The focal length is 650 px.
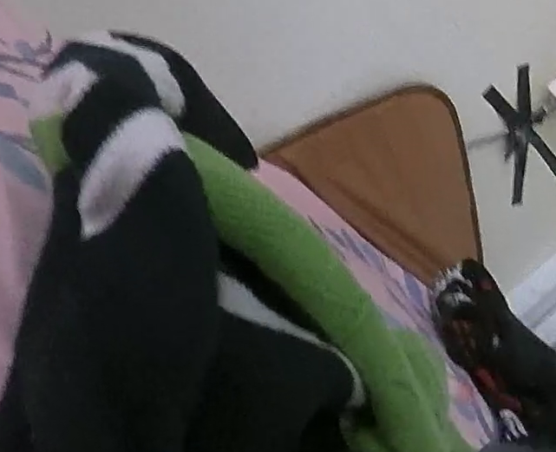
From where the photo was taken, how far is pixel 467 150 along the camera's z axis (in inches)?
29.51

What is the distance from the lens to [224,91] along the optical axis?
2.002 feet

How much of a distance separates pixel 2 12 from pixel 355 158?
38.5 cm

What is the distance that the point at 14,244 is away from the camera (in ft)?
0.792

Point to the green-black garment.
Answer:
[121, 269]

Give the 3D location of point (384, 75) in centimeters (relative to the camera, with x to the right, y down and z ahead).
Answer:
(11.5, -15.7, 65.5)

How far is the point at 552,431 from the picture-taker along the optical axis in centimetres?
57.2

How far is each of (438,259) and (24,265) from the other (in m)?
0.650

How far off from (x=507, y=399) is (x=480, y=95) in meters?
0.334

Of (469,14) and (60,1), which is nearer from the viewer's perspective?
(60,1)

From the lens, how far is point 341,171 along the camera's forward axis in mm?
689

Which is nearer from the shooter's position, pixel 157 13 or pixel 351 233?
pixel 157 13

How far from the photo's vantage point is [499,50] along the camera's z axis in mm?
681

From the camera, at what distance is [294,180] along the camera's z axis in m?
0.661

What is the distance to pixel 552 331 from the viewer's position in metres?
0.911

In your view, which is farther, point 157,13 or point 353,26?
point 353,26

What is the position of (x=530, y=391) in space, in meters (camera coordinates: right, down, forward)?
(0.255, 0.152, 0.586)

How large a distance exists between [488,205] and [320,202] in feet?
0.885
